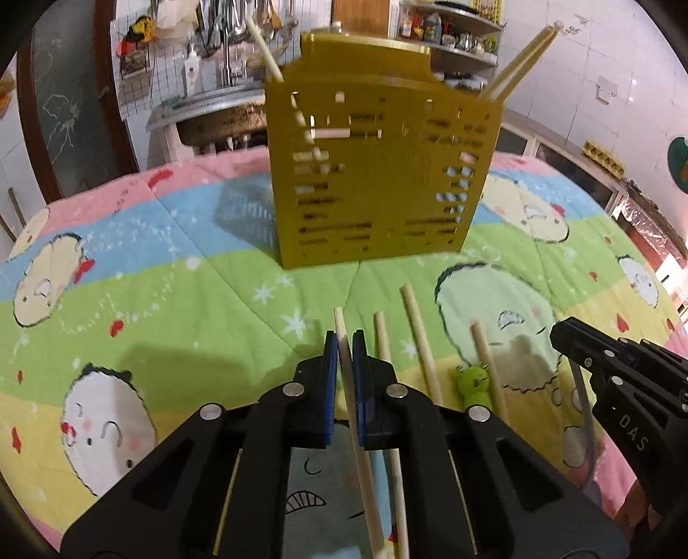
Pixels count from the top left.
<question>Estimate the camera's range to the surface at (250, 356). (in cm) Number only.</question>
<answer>14.1</answer>
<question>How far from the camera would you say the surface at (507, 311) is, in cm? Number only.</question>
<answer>16.9</answer>
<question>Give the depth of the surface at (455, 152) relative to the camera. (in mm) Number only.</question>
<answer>148</answer>
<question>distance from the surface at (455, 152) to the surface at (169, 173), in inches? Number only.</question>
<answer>12.8</answer>
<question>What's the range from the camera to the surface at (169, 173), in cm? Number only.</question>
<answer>27.2</answer>
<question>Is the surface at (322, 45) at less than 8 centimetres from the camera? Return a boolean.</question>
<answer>False</answer>
